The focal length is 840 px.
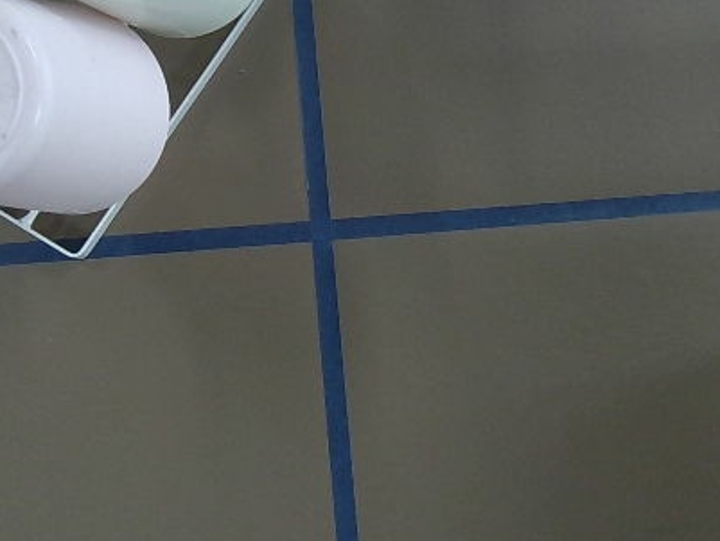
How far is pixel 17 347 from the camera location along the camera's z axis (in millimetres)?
372

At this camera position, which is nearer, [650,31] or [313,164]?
[313,164]

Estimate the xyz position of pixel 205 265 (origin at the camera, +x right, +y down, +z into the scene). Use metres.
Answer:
(-0.072, -0.002, 0.385)

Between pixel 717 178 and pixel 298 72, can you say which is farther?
pixel 717 178

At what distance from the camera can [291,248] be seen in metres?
0.391

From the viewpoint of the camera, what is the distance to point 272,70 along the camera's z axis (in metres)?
0.393

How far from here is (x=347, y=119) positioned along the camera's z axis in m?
0.397

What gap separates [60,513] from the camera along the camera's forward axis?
1.220ft

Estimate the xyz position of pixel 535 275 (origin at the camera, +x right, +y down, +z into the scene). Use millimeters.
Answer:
(84, 2, 407)

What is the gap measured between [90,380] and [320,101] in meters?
0.168

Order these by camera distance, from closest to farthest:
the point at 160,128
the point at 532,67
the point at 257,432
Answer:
the point at 160,128 → the point at 257,432 → the point at 532,67

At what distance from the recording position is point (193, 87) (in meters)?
0.383

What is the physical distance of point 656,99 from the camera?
0.420m

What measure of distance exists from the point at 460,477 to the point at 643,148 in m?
0.183

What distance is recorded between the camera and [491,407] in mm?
402

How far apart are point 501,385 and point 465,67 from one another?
0.505 feet

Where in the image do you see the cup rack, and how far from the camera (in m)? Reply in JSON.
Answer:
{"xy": [212, 67], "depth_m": 0.386}

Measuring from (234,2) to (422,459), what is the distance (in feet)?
0.731
